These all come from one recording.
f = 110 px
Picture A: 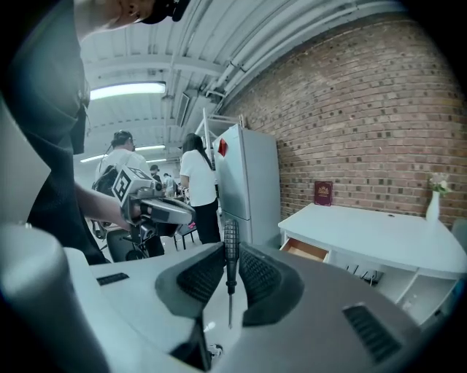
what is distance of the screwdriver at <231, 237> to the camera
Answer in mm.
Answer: About 114 millimetres
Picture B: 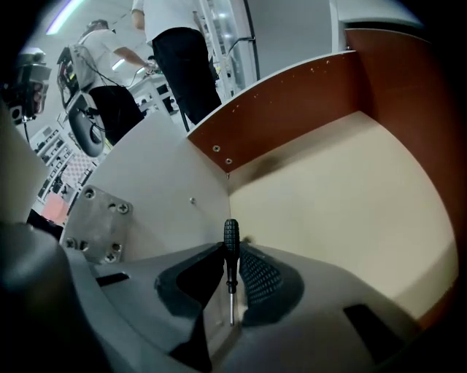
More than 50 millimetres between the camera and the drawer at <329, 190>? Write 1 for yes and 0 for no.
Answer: 1
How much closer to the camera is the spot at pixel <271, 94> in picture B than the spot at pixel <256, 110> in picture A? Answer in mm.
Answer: 1257 millimetres
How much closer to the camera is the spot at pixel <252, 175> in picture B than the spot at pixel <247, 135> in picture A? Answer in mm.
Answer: 753 millimetres
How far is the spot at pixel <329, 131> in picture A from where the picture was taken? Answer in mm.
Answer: About 724 millimetres
